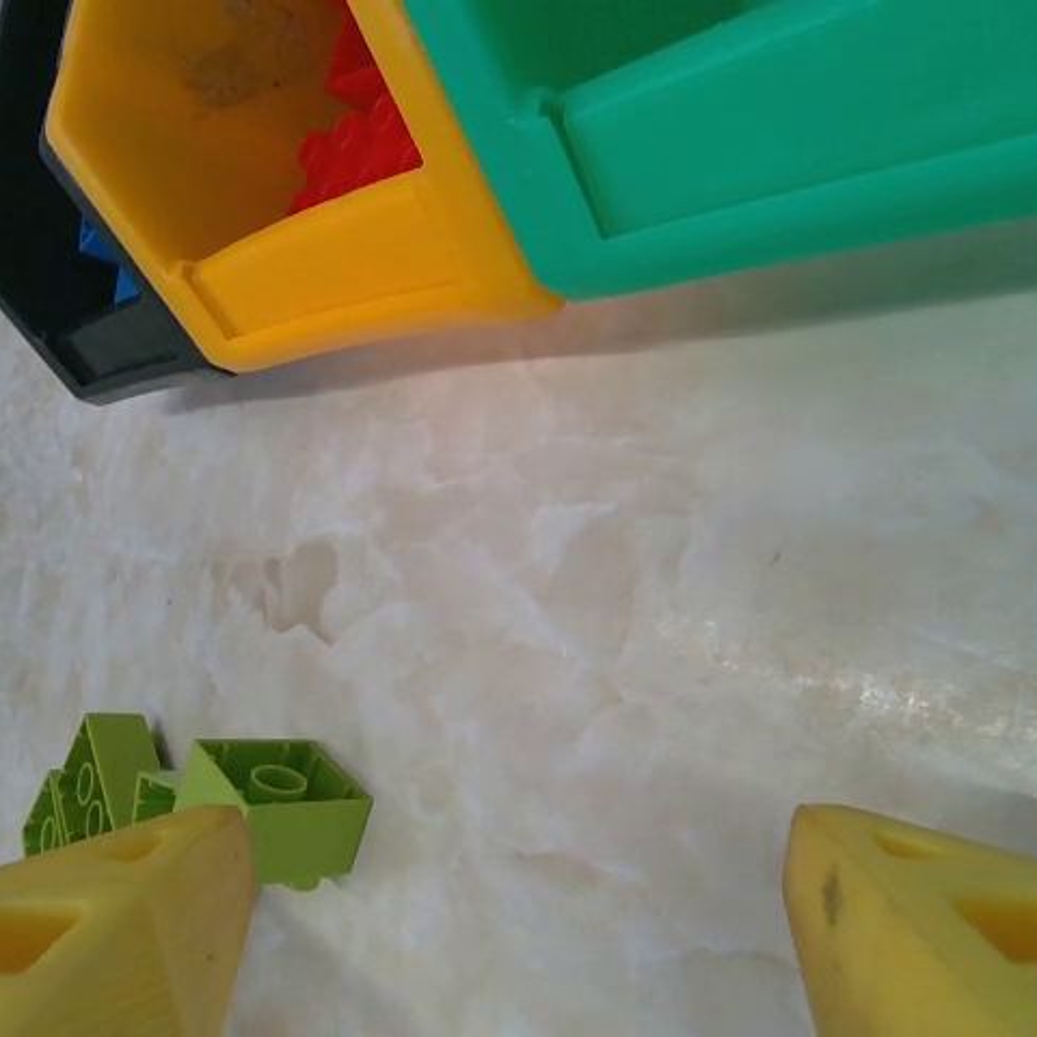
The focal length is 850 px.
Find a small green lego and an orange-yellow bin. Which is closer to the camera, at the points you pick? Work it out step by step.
Small green lego: pixel (305, 809), depth ≈ 18.3 cm
Orange-yellow bin: pixel (184, 106), depth ≈ 20.3 cm
Depths: 18.3 < 20.3
Closer to the camera: small green lego
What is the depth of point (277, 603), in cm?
24.1
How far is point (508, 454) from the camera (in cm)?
18.2
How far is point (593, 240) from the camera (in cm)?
11.9
